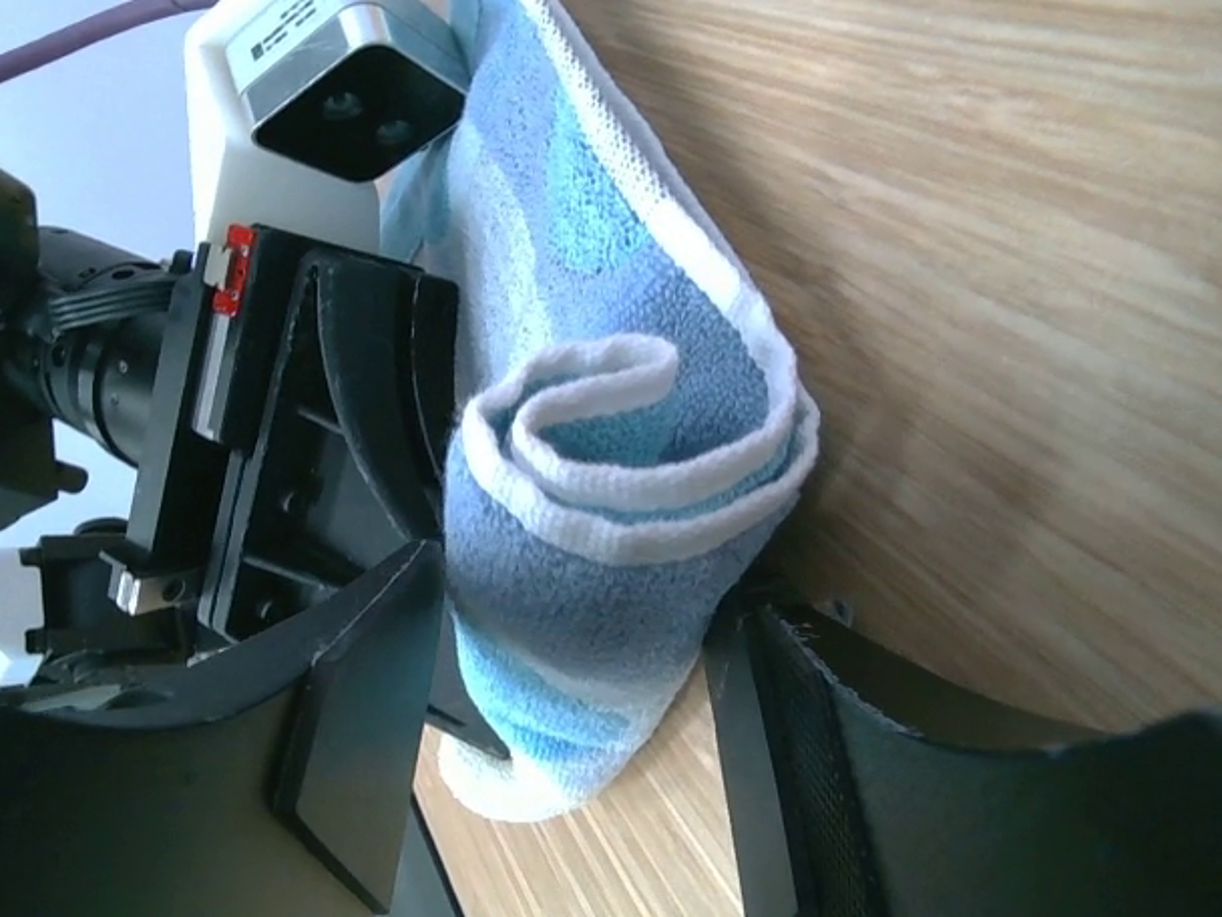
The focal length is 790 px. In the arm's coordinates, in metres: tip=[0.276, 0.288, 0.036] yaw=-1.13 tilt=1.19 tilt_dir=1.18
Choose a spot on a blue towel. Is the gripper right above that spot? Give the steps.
Blue towel: at (634, 445)
Going straight down, the gripper lands at: (679, 553)
Error right in the picture: about 0.026 m (as if seen from straight overhead; perspective puts the point's pixel left of the landing spot)
Error up in the picture: about 0.025 m
Picture right, in the arm's axes = (cos(yaw), sin(yaw)) = (cos(-1.13), sin(-1.13)) = (0.427, -0.904)
Picture up, in the arm's axes = (-sin(yaw), cos(yaw)) = (0.904, 0.427)
Move = error right * picture right + error up * picture up = 0.026 * (0.427, -0.904) + 0.025 * (0.904, 0.427) = (0.034, -0.013) m
Goal = tip + move = (0.276, 0.288) + (0.034, -0.013) = (0.310, 0.275) m
Length of the move = sqrt(0.034^2 + (-0.013)^2) = 0.036 m
Lined up (within 0.02 m)? 0.036 >= 0.02, so no
